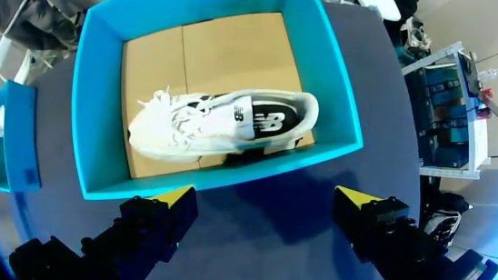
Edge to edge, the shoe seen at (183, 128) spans 7.7 cm.
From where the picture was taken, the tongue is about 22.7 cm away.
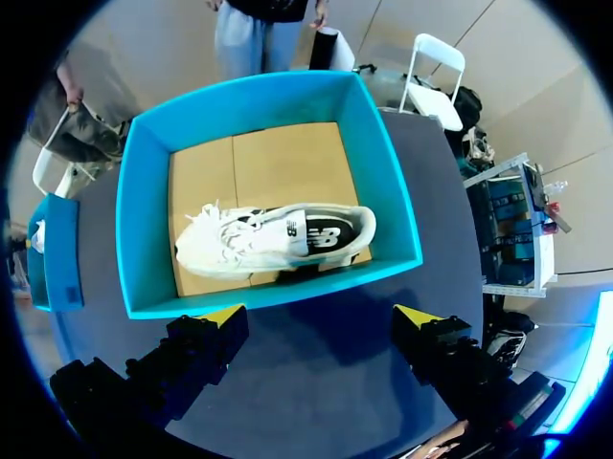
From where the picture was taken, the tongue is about 22.7 cm away.
